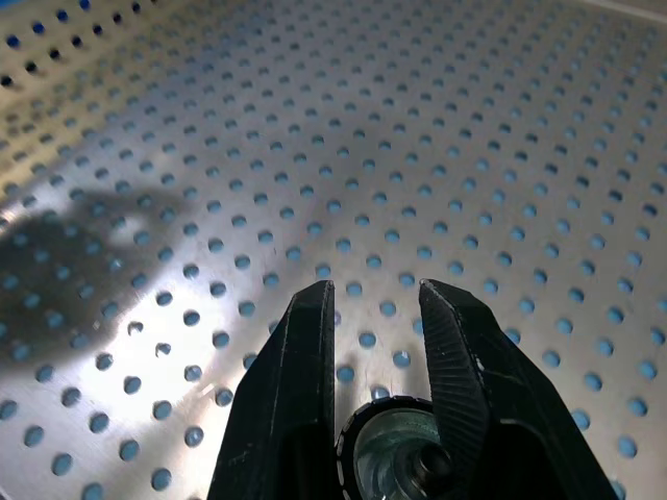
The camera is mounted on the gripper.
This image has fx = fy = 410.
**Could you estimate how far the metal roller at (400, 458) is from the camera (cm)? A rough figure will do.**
It's about 8 cm away.

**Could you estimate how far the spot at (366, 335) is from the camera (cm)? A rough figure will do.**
It's about 15 cm away.

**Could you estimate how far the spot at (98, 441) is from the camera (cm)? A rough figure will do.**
It's about 14 cm away.

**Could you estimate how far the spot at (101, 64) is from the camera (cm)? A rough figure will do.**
It's about 24 cm away.

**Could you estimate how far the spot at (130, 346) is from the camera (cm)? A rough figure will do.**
It's about 15 cm away.

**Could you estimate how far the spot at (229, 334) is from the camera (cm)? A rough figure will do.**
It's about 15 cm away.

